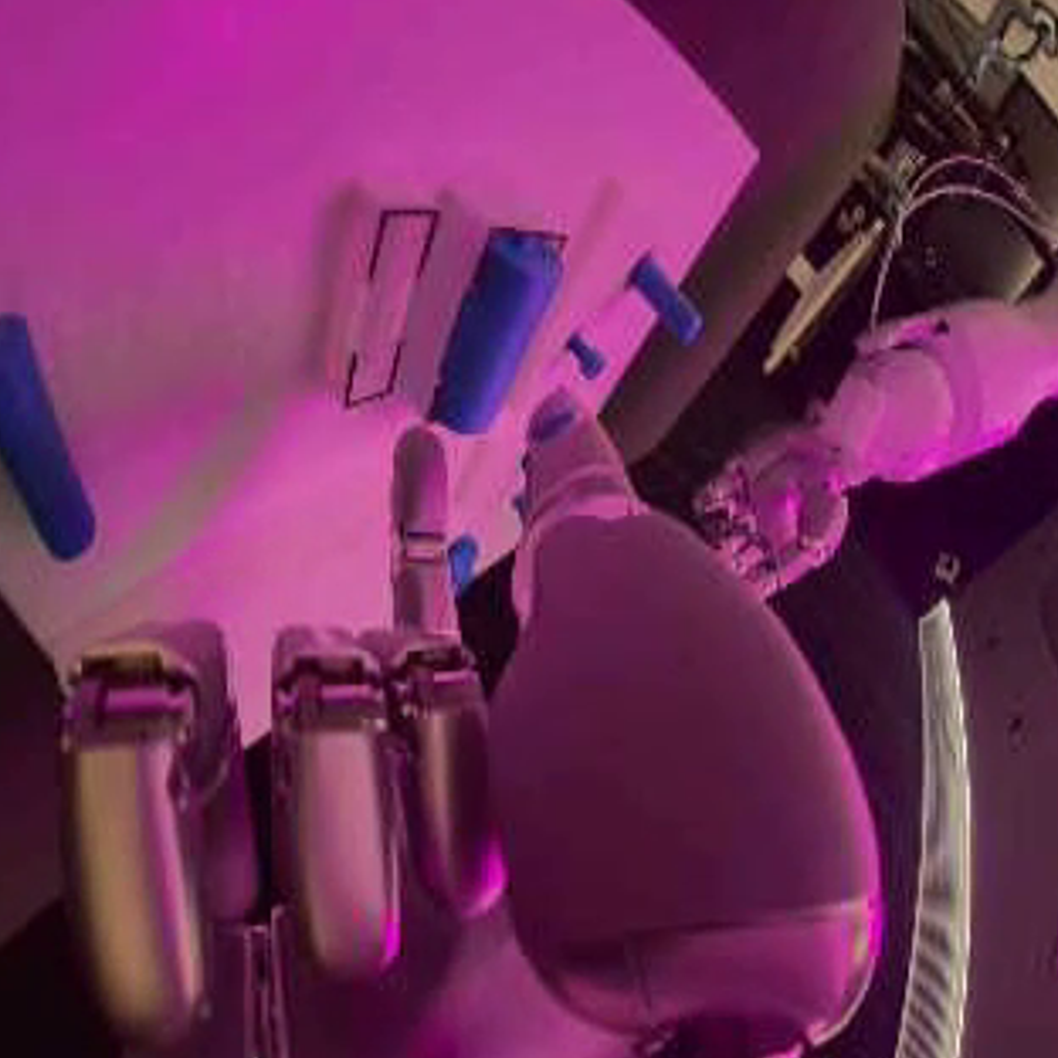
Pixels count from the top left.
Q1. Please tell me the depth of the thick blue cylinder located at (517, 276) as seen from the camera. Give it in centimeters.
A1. 12 cm

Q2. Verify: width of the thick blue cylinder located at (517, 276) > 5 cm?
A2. no

